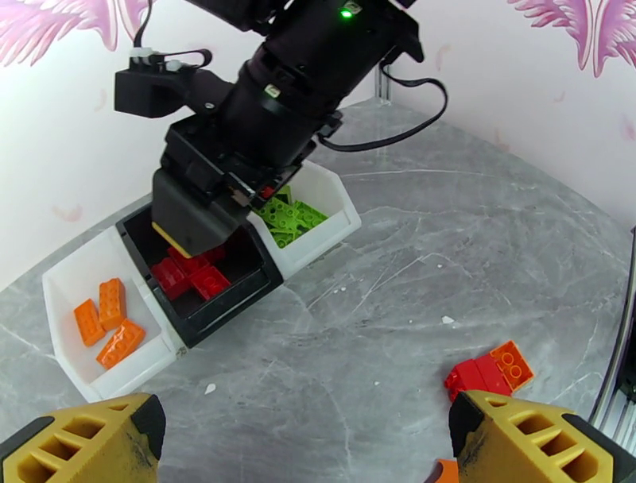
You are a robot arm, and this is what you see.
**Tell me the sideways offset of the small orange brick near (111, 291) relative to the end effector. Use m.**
Left by 0.243 m.

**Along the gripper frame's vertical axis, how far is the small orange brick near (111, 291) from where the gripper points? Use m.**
Down by 0.122 m.

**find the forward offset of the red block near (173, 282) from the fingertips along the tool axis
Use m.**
0.244 m.

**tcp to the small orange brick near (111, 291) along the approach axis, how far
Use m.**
0.235 m.

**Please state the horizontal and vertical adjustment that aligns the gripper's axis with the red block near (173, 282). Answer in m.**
Left by 0.155 m; down by 0.111 m.

